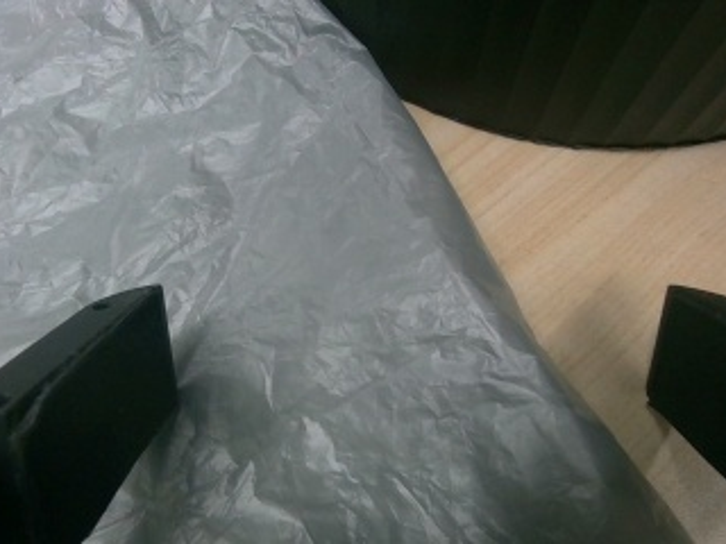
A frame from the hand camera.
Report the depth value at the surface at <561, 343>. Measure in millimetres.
106
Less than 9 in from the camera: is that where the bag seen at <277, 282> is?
yep
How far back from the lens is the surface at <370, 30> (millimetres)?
132
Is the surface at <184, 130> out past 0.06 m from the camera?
yep
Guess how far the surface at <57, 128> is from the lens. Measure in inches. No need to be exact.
5
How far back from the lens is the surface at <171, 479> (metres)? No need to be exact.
0.08
